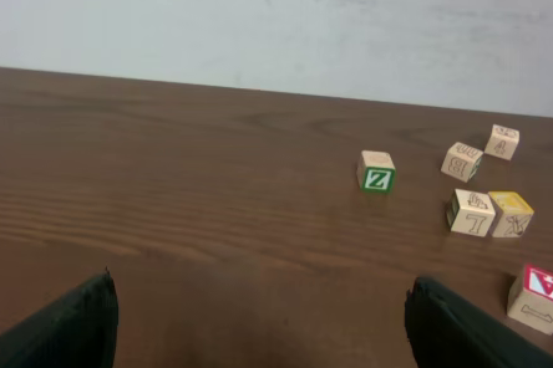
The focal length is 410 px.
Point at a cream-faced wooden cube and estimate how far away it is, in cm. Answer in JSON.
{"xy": [541, 297], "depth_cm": 27.5}
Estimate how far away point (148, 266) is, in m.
0.306
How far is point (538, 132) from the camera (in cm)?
55.9
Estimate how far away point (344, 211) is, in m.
0.380
